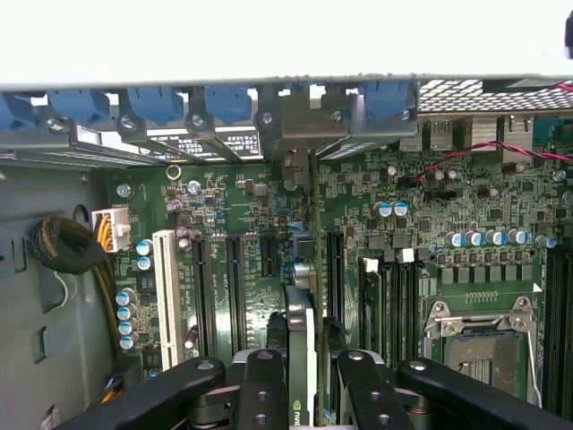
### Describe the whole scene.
The view looks into an open metal computer case with a green circuit board full of slots, capacitors and a processor socket. Blue clips line the case near the top, and a bundle of cables sits on the left. Dark gripper fingers reach in from the bottom around an upright card.

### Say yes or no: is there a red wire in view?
Yes, a red wire runs across the upper right.

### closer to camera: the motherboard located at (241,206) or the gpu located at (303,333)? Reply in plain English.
The nearer one is the gpu.

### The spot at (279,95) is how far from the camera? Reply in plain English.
Around 4.0 in.

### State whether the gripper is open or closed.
Closed around a card

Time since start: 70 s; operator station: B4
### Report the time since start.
The time since start is 70 s.

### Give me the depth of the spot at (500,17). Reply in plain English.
Roughly 2.5 in.

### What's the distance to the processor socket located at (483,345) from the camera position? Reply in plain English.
Maybe 9.0 in.

